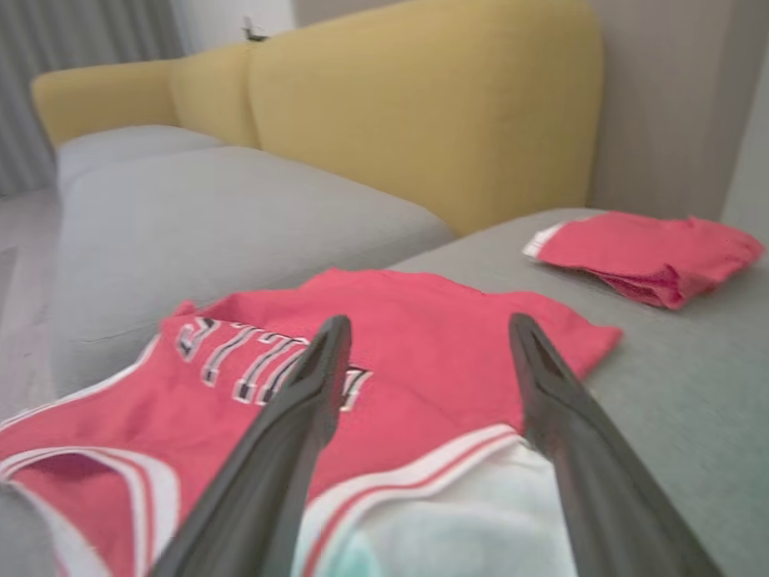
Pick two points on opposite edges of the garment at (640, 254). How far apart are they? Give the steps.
Physical span ≈ 16.7 cm
Endpoints: (536, 234), (733, 273)
Span in the image = √((733 − 536)² + (273 − 234)²) = 201 px
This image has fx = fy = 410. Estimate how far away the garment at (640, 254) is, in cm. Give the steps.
Depth = focal length × physical span ÷ span in the image = 410 × 16.7 ÷ 201 = 34.1 cm
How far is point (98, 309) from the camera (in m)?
0.451
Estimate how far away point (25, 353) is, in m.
0.960
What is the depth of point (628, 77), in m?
0.742
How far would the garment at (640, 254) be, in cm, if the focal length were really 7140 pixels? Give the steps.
Depth = focal length × physical span ÷ span in the image = 7140 × 16.7 ÷ 201 = 593.2 cm
